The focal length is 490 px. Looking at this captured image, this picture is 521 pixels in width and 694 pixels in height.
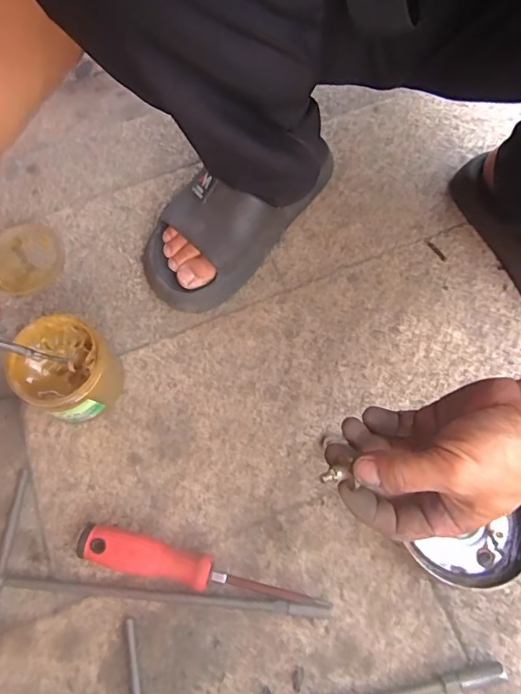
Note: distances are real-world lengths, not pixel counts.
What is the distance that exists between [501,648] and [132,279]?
471 millimetres

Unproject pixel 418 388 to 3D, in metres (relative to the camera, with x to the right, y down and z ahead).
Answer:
(0.153, 0.040, 0.483)

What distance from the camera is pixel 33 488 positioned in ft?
1.47

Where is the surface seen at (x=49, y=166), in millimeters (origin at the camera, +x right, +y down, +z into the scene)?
(-256, -220, 587)

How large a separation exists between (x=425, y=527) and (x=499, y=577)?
0.534 ft

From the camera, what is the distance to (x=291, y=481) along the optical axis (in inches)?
17.81

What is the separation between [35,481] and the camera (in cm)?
45.2

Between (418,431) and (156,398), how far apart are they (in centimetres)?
25.7

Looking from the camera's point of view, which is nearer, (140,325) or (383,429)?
(383,429)

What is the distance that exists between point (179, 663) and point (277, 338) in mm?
292

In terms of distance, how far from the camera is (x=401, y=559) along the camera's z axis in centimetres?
42.8

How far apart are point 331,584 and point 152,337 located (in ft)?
0.93

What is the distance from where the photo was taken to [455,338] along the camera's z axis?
498 millimetres

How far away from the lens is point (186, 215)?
19.51 inches

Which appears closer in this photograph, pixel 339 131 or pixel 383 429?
pixel 383 429

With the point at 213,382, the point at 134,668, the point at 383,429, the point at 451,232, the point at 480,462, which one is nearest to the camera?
the point at 480,462

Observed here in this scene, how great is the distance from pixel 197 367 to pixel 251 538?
6.56 inches

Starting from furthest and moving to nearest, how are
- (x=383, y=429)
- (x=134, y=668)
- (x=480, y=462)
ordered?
(x=134, y=668), (x=383, y=429), (x=480, y=462)

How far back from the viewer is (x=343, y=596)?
0.42m

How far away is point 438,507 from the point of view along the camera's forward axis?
0.972 feet

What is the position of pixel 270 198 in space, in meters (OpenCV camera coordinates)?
(0.010, -0.142, 0.469)

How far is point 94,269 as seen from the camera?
53.4 cm
